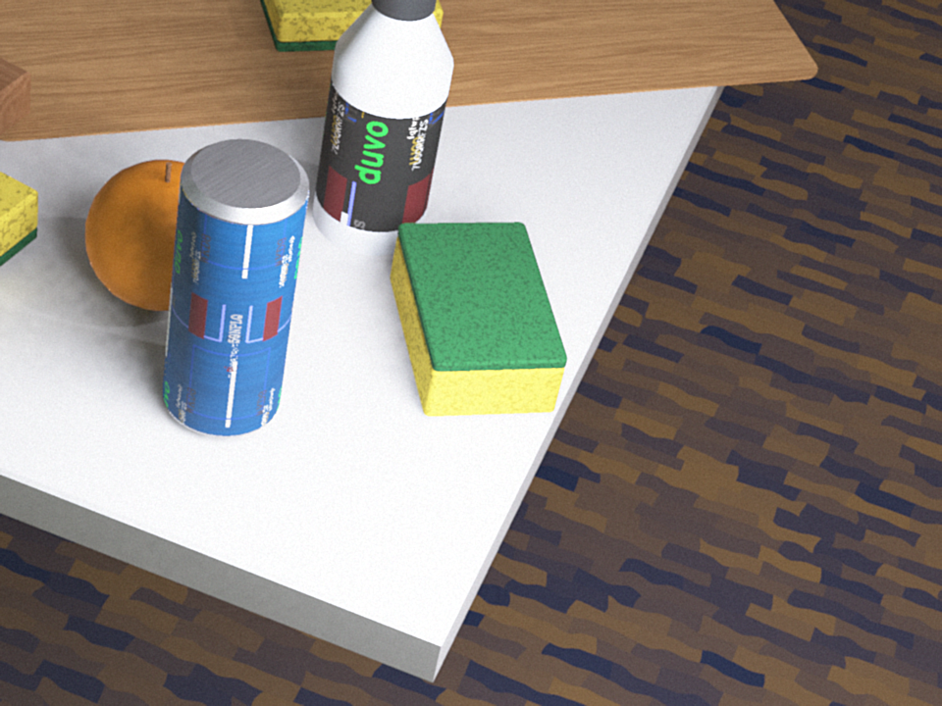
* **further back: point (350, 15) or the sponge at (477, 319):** point (350, 15)
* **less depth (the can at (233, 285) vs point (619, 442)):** can at (233, 285)
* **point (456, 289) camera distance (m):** 1.02
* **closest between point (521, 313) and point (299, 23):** point (521, 313)
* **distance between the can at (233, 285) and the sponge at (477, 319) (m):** 0.14
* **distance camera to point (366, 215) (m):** 1.07
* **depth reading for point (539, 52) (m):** 1.23
